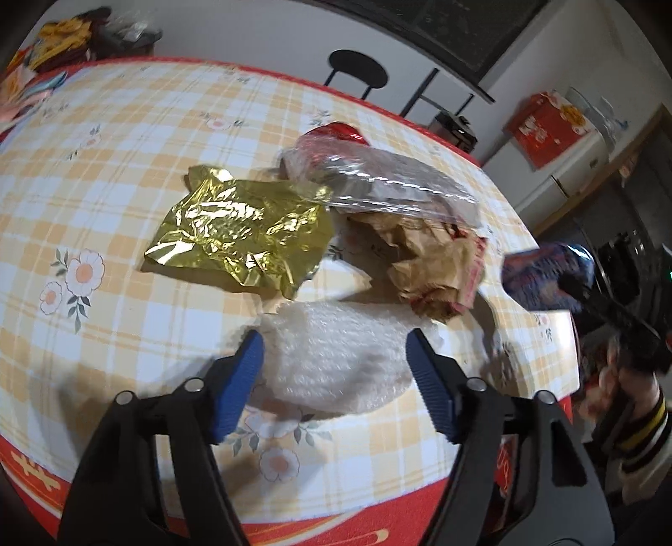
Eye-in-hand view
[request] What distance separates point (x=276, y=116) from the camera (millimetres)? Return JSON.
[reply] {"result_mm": 311}
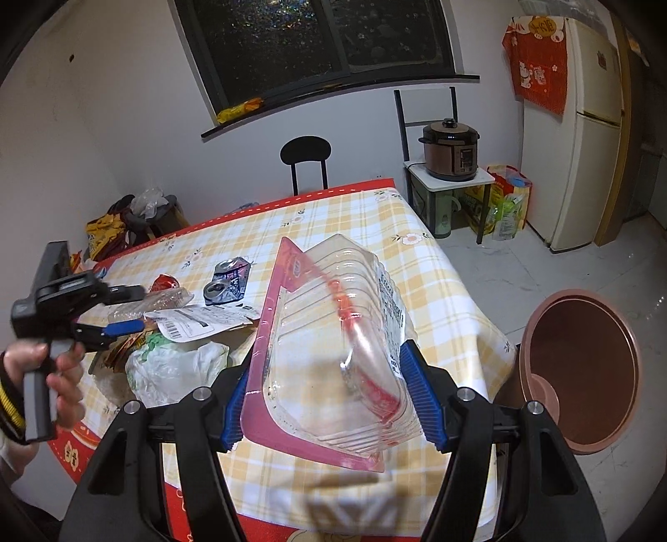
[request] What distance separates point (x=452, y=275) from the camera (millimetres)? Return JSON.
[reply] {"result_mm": 303}
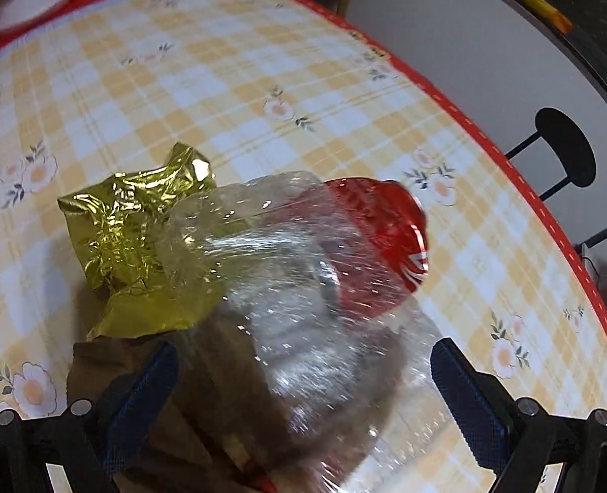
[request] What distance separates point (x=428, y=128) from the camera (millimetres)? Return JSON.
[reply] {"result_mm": 334}
